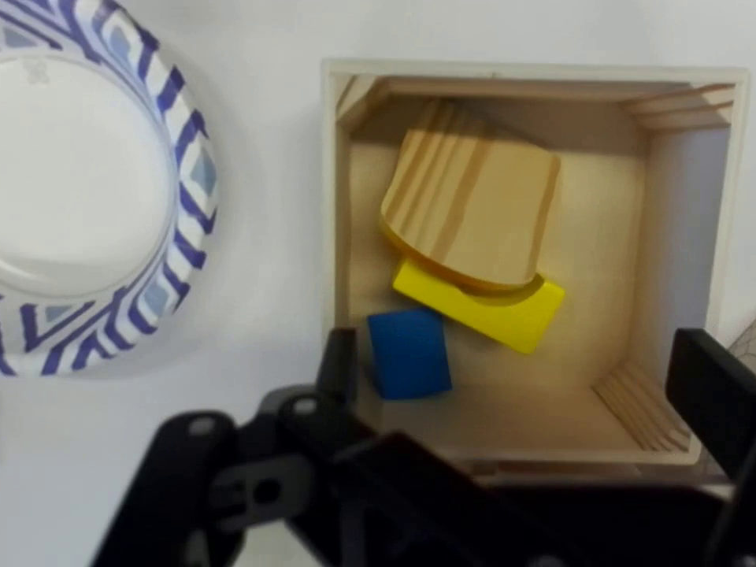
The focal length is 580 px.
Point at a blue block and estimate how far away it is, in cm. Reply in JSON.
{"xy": [408, 355], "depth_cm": 23.3}
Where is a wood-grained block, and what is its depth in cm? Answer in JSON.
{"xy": [476, 196], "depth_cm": 21.2}
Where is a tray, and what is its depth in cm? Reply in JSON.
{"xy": [524, 72], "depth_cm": 17.4}
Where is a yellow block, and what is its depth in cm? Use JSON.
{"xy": [484, 304], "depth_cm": 21.7}
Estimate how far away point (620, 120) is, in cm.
23.3
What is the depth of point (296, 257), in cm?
24.5
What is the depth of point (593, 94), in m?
0.21
